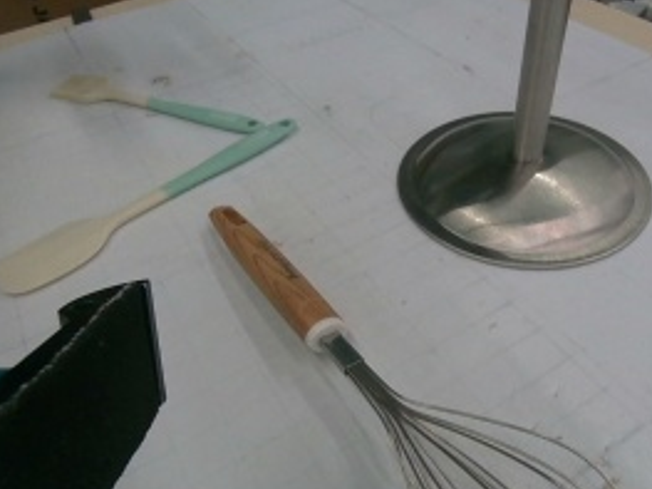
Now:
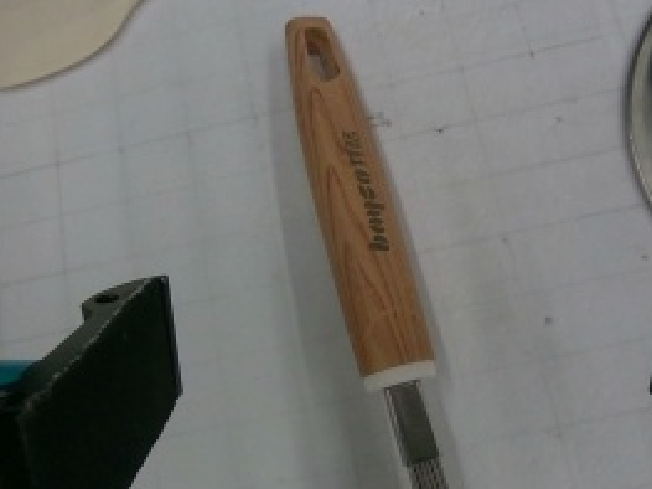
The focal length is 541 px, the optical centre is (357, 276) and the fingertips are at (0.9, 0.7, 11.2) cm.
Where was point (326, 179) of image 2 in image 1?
[253, 261]
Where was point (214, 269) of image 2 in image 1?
[192, 341]
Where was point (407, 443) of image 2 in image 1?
[339, 356]
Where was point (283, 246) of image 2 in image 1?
[236, 316]
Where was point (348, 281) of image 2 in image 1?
[280, 296]
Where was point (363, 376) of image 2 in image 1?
[303, 337]
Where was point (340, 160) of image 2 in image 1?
[259, 250]
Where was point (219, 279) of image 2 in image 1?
[197, 345]
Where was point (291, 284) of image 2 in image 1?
[246, 333]
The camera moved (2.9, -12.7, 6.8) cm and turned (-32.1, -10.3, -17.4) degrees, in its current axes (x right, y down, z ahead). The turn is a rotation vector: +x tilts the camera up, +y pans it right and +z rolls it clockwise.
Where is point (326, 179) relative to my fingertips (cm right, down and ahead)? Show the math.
Same point in image 1: (253, 261)
Lens distortion: small
Without the rotation = (253, 261) rotated by (32.1, 10.3, 17.4) degrees = (405, -100)
Parallax in y = -100 - 179 = -279 px
Pixels from centre = -100 - 276 = -376 px
Depth = (focal length * move down - pixels from centre * move ahead) / parallax = (541 * (-12.7) - (-376) * 6.8) / (-279) = (-6870.7 - (-2556.8)) / (-279) = -4313.9 / (-279) = 15.5 cm
Right of the camera = (x - centre x) * depth / focal length = (326 - 357) * 15.5 / 541 = -0.9 cm
Down from the camera = (y - centre y) * depth / focal length = (179 - 276) * 15.5 / 541 = -2.8 cm
From the fingertips = (right, down, depth) - fingertips = (-0.9, -2.8, 15.5) - (0.9, 0.7, 11.2) = (-1.8, -3.5, 4.3) cm
Between the fingers? no
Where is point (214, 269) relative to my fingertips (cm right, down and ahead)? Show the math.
Same point in image 1: (192, 341)
Lens distortion: small
Without the rotation = (192, 341) rotated by (32.1, 10.3, 17.4) degrees = (319, -15)
Parallax in y = -15 - 269 = -284 px
Pixels from centre = -15 - 276 = -291 px
Depth = (focal length * move down - pixels from centre * move ahead) / parallax = (541 * (-12.7) - (-291) * 6.8) / (-284) = (-6870.7 - (-1978.8)) / (-284) = -4891.9 / (-284) = 17.2 cm
Right of the camera = (x - centre x) * depth / focal length = (214 - 357) * 17.2 / 541 = -4.5 cm
Down from the camera = (y - centre y) * depth / focal length = (269 - 276) * 17.2 / 541 = -0.2 cm
From the fingertips = (right, down, depth) - fingertips = (-4.5, -0.2, 17.2) - (0.9, 0.7, 11.2) = (-5.4, -0.9, 6.0) cm
Between the fingers? no
